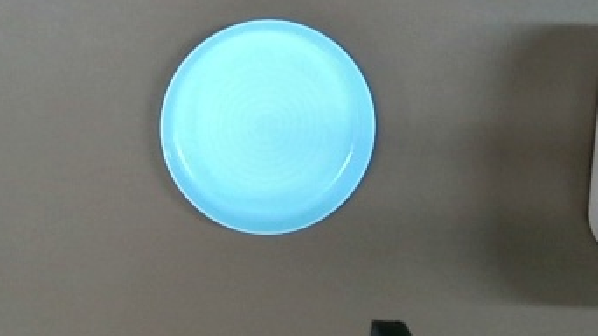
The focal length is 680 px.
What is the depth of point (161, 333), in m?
0.612
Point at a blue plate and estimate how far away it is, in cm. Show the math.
Location: (268, 126)
Edge pixels: (160, 126), (374, 126)
Span in pixels = 374 - 160 = 214 px
True span ~ 18.7 cm
Depth = focal length * true span / span in pixels = 680 * 18.7 / 214 = 59.4 cm
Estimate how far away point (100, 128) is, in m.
0.598
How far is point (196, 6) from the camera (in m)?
0.595
